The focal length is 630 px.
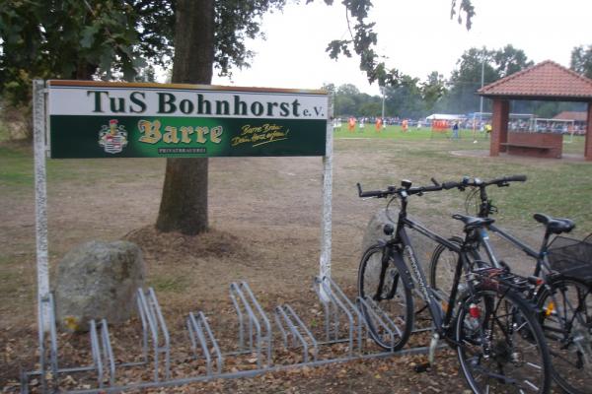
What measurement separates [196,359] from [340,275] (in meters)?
2.60

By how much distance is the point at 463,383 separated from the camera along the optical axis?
12.8 feet

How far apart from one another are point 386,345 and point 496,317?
3.26ft

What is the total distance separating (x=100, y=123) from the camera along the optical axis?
14.5ft

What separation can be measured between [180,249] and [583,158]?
69.9 ft

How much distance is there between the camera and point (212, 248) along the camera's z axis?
7031mm

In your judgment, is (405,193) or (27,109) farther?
(27,109)

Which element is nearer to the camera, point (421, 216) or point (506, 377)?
point (506, 377)

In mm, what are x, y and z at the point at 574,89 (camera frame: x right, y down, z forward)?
(10293, -3990, 23281)

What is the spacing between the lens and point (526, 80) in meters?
24.8

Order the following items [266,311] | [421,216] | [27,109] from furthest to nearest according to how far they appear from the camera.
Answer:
1. [27,109]
2. [421,216]
3. [266,311]

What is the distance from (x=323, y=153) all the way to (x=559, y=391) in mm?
2434

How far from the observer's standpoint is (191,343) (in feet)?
14.7

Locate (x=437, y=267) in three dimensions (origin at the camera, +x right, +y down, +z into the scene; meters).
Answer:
(1.15, 0.57, 5.13)

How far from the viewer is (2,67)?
5.85 meters

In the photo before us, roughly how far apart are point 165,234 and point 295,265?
150 cm

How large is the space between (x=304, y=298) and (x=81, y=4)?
2985 millimetres

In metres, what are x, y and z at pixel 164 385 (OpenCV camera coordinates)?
(-0.79, 1.13, 3.76)

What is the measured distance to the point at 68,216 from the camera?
10.1 m

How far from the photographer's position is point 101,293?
4594 mm

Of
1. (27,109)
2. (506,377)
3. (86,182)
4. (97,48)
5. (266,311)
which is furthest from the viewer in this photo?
(27,109)

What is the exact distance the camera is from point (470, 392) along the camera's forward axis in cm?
379

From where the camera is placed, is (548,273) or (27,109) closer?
(548,273)
